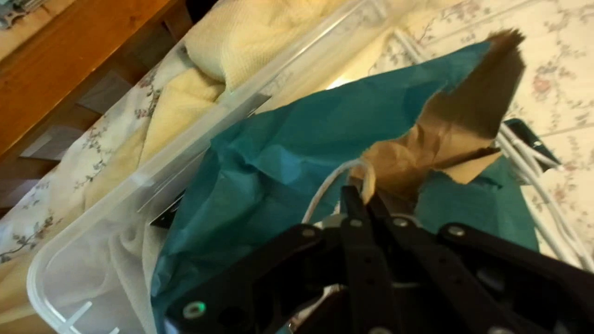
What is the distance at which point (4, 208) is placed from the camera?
50.4cm

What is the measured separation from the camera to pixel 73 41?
14.95 inches

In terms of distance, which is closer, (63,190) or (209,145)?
(209,145)

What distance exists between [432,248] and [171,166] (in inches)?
7.83

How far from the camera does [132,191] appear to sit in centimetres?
24.2

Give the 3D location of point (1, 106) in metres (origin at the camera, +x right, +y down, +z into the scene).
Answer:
(-0.319, -0.067, 0.365)

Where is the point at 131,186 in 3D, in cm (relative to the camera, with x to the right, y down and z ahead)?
(-12.0, 1.2, 24.3)

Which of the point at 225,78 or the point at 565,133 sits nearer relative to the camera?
the point at 225,78

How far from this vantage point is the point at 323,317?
0.086 metres

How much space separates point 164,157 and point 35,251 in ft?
1.195

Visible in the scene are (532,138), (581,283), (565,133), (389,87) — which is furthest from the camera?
(565,133)

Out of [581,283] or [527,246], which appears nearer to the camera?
[581,283]

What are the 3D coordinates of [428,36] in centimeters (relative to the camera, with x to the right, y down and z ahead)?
(21.0, -21.6, 55.6)

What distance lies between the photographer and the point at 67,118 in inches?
16.89

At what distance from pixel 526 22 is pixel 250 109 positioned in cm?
54.9

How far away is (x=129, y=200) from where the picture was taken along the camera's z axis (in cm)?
24.5

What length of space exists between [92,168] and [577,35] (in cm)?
80.4

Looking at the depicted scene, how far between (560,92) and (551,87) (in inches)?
0.70

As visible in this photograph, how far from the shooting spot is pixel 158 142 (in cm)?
45.1

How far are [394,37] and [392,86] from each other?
13.69 inches

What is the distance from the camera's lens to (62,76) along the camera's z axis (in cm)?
37.6

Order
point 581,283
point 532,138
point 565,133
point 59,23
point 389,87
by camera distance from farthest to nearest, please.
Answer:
point 565,133, point 532,138, point 59,23, point 389,87, point 581,283

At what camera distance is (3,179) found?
0.429 meters
